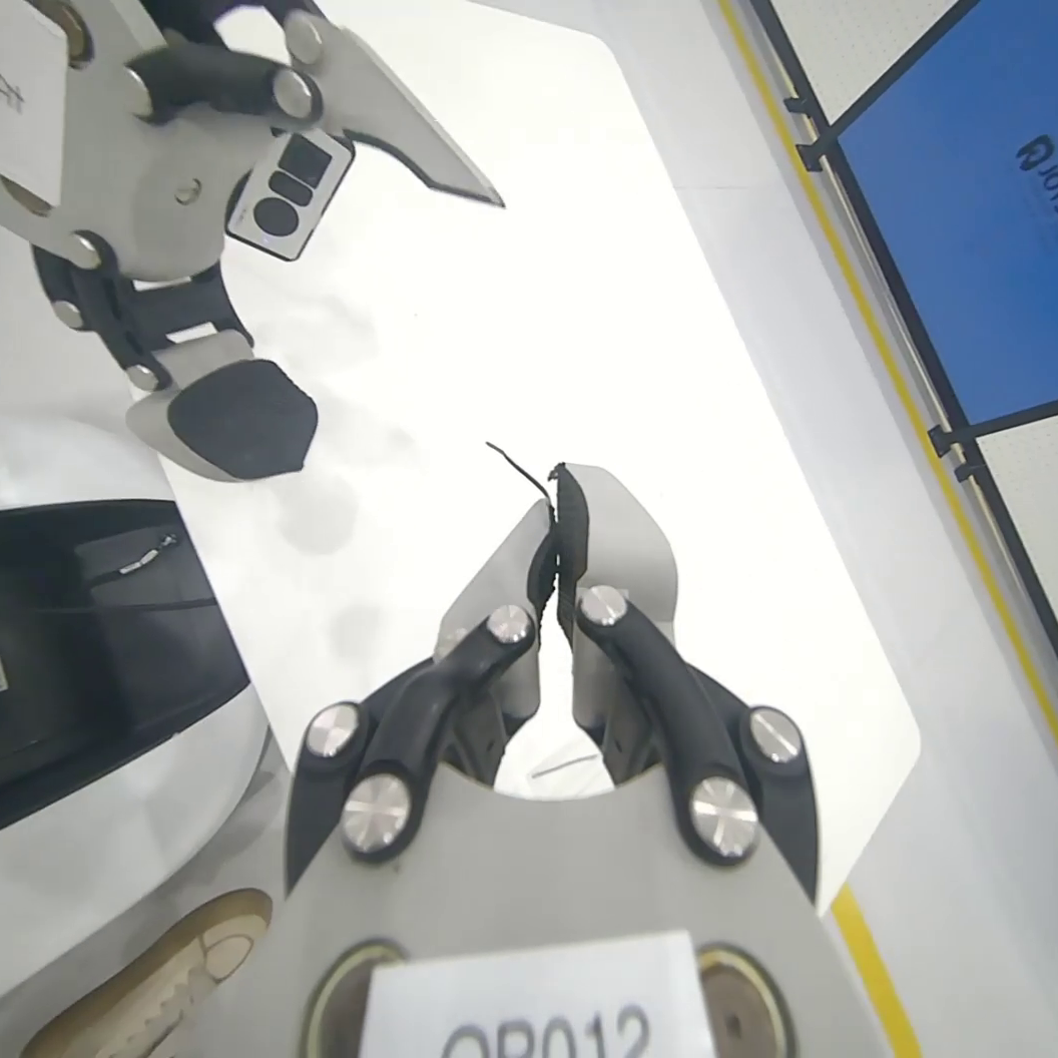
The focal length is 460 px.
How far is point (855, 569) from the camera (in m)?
1.57
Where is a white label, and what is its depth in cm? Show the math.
Position in the image: (631, 997)
Opposite edges: (369, 995), (701, 995)
Size in pixels = 701 - 369 = 332 px
True size ≈ 3.3 cm
Distance from the camera = focal length × true size / size in pixels = 460 × 3.3 / 332 = 4.6 cm
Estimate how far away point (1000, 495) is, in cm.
183.8
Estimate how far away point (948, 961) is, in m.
1.36
